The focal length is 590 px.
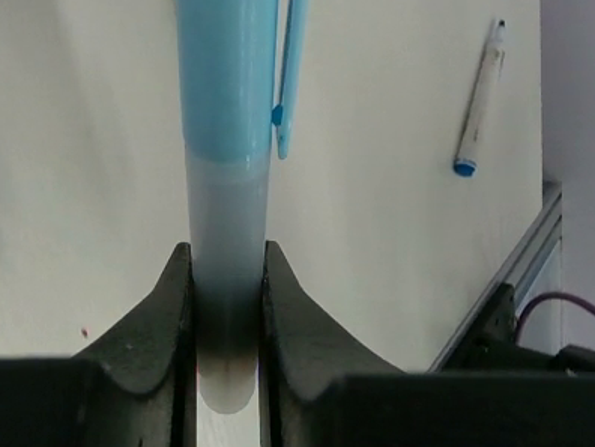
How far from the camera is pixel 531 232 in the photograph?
0.661 m

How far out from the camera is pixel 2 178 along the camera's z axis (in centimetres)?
17.3

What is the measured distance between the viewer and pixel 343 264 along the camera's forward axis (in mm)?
350

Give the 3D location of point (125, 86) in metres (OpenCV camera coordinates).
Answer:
(-0.062, -0.050, 0.205)

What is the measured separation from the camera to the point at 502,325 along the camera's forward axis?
58.0 cm

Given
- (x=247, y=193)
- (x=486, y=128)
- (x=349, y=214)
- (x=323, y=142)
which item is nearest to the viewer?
(x=247, y=193)

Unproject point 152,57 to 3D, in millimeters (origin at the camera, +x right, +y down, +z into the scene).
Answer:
(-55, -62, 214)

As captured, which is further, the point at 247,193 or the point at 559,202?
the point at 559,202

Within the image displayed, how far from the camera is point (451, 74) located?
0.440m

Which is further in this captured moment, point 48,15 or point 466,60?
point 466,60

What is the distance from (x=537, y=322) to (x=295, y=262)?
20.38 inches

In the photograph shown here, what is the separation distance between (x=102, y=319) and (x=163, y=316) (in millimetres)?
128

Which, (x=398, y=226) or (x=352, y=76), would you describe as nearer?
(x=352, y=76)

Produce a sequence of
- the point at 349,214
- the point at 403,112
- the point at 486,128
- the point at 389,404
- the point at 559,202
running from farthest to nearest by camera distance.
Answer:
the point at 559,202 > the point at 486,128 > the point at 403,112 > the point at 349,214 > the point at 389,404

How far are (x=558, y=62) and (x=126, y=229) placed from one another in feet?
1.982

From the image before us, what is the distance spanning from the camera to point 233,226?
106 mm

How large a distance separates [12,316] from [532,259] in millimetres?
596

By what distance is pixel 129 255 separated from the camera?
219 mm

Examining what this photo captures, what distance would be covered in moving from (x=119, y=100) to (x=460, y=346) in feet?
1.294

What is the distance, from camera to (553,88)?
68.9 cm

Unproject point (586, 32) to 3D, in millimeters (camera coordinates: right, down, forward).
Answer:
(306, -204, 644)

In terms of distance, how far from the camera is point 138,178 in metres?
0.217
